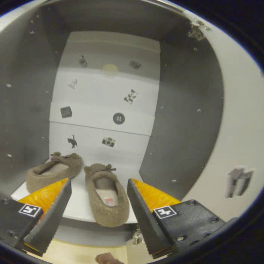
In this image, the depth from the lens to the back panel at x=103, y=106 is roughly 14 inches.
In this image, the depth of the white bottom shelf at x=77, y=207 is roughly 7 inches.
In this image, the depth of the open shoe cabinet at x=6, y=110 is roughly 5 inches.
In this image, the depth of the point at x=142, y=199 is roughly 4 inches.
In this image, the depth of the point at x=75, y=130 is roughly 14 inches.
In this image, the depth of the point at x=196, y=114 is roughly 8 inches.
